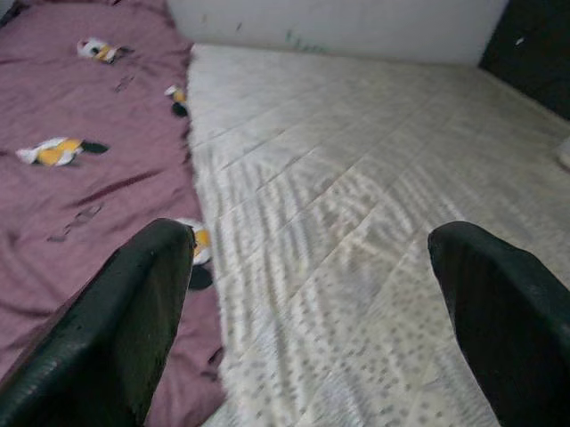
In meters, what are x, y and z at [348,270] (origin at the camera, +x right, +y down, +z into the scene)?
(0.094, 0.093, 0.553)

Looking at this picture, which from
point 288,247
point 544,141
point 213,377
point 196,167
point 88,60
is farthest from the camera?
point 544,141

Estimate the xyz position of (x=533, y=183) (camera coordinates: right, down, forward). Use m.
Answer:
(0.580, -0.061, 0.854)

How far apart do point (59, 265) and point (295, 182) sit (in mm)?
414

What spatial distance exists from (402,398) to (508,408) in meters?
0.40

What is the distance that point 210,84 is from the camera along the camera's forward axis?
39.51 inches

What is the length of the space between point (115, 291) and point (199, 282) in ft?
1.41

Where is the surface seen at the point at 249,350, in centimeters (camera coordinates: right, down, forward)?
(-4.5, 16.9, 43.4)

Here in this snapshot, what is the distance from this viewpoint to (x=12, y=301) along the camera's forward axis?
0.41 meters

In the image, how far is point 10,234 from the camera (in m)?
0.47

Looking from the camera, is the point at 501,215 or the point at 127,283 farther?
the point at 501,215

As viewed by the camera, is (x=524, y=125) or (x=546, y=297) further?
(x=524, y=125)

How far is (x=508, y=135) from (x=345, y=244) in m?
0.76

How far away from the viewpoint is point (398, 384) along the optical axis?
0.43 meters

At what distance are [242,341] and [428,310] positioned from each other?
26.7 centimetres

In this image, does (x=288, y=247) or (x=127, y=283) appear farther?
(x=288, y=247)

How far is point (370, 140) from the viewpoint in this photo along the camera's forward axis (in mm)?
887

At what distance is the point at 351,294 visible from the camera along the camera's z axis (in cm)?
51.8

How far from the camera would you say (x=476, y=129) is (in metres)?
1.05

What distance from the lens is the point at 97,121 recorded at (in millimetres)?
732

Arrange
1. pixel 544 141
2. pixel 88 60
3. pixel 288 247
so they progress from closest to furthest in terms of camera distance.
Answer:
pixel 288 247 < pixel 88 60 < pixel 544 141

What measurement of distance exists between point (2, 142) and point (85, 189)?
21.8cm

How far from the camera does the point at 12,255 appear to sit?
0.45 metres
